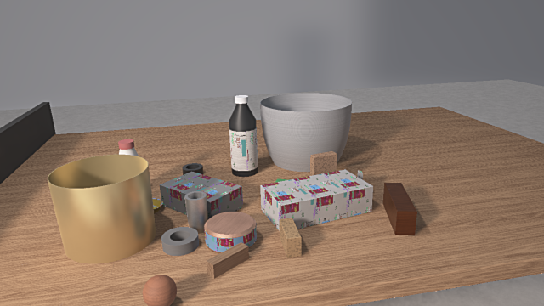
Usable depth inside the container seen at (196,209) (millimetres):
58
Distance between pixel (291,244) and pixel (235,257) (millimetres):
86
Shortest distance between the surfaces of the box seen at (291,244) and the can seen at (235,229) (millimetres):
39
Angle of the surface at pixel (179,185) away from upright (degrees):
90
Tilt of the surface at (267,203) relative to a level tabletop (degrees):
90
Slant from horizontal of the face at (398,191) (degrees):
0
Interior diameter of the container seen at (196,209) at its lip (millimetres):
27
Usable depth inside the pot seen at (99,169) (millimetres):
120
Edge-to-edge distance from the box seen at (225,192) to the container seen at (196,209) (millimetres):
5
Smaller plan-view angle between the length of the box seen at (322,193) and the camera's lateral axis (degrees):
23
